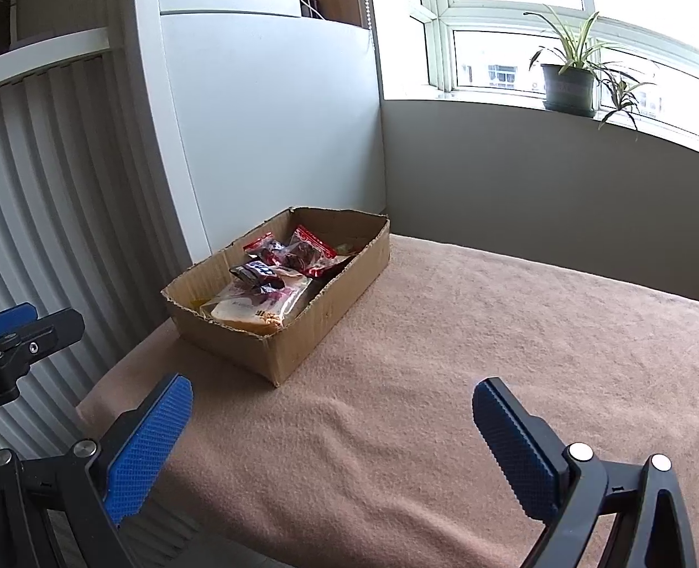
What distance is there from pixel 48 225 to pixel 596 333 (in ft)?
2.294

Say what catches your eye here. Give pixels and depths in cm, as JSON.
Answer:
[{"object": "tan cloth", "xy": [521, 350], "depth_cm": 30.3}, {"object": "white cabinet", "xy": [267, 124], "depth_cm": 49.9}]

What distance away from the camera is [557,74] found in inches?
22.61

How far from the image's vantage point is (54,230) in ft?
1.103

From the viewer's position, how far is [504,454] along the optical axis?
0.270 ft

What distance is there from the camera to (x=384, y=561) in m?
0.159

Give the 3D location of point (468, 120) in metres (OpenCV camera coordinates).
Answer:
(0.301, -0.401, 0.740)

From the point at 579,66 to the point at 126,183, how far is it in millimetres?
951

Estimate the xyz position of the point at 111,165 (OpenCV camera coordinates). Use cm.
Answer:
(-34.7, -17.5, 38.8)

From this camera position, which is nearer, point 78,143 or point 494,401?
point 494,401

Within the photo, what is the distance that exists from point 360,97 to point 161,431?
81.6cm

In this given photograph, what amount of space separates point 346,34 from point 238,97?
0.384 metres

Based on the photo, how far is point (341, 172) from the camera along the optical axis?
0.730m

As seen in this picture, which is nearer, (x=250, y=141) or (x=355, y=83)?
(x=250, y=141)

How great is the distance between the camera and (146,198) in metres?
0.408

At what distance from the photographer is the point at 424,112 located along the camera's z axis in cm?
78.4

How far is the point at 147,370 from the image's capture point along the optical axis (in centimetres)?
31.7

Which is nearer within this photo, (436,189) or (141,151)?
(141,151)
